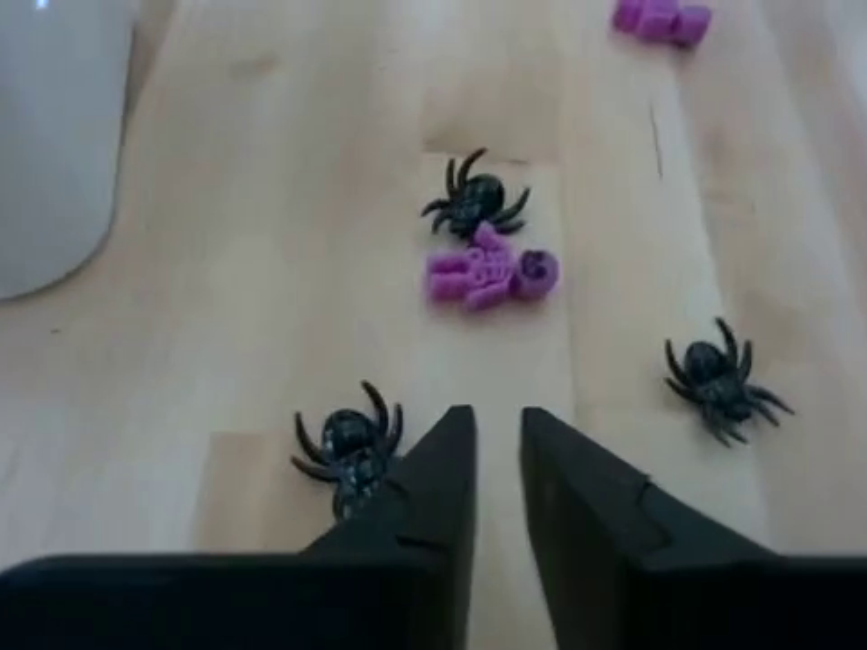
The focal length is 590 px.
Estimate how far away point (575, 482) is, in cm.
7.5
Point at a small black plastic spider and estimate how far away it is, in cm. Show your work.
Position in the image: (474, 201)
Endpoints: (447, 184), (522, 223)
Apparent size = √((522 − 447)² + (223 − 184)²) = 85 px
Physical size ≈ 2.5 cm
Distance from the camera = focal length × physical size ÷ apparent size = 590 × 2.5 ÷ 85 = 17.4 cm
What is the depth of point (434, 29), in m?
0.206
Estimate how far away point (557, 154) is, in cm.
18.6
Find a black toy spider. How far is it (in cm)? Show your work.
Position in the image: (354, 457)
Endpoints: (310, 475), (399, 405)
Apparent size = √((399 − 310)² + (475 − 405)²) = 113 px
Physical size ≈ 2.6 cm
Distance from the camera = focal length × physical size ÷ apparent size = 590 × 2.6 ÷ 113 = 13.6 cm
